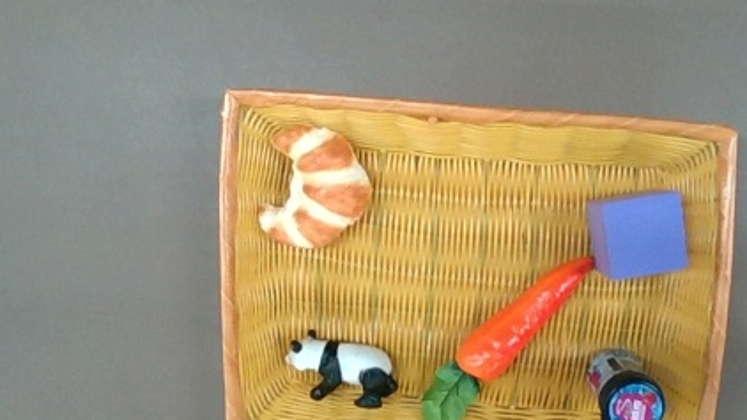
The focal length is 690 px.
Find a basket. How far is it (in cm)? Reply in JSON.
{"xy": [482, 190], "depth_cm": 58.6}
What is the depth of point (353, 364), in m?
0.580
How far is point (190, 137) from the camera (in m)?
0.591
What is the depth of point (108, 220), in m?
0.603
